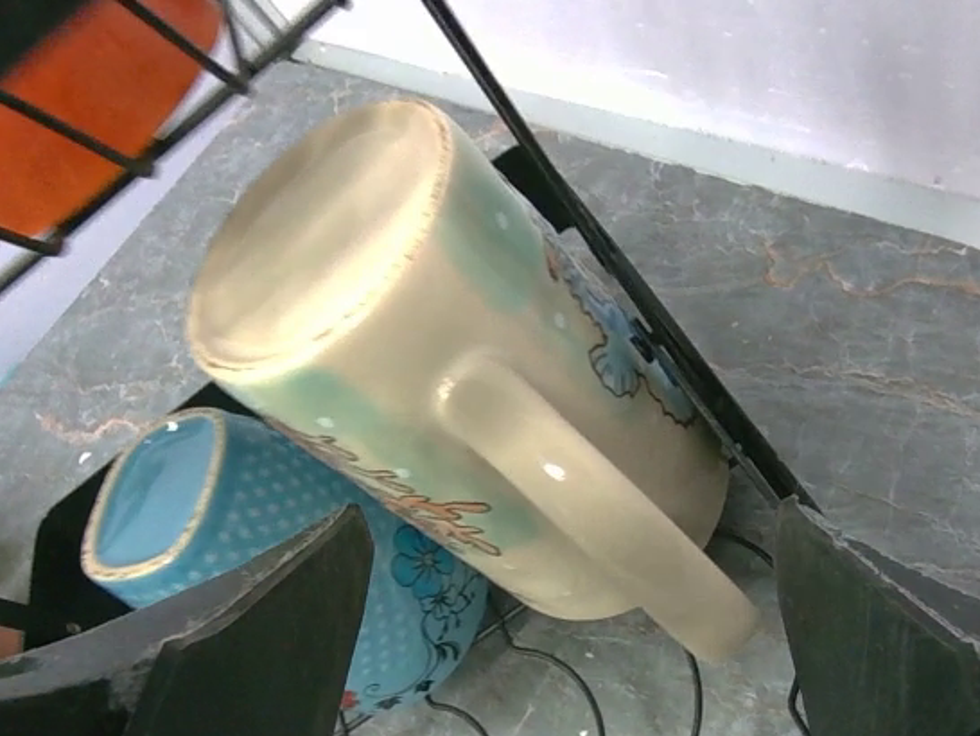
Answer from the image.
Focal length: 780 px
<question>Of the two sideways gaps around the blue dotted cup located at (214, 489), is the gap to the left border the larger one?</question>
<answer>no</answer>
<question>If you read the photo like a line of English text, does the blue dotted cup located at (214, 489) come before or after the middle?</question>
<answer>before</answer>
